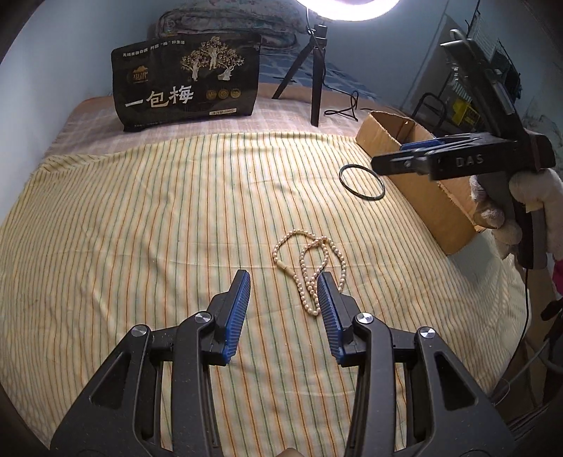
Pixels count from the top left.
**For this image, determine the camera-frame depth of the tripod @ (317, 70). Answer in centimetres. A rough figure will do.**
32

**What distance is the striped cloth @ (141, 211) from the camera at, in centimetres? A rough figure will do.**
19

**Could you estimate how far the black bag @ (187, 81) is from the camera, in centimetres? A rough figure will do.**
26

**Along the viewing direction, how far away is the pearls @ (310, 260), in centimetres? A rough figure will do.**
20

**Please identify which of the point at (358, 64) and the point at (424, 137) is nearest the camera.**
point at (424, 137)

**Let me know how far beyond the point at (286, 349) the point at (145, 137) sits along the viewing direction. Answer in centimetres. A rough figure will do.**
11

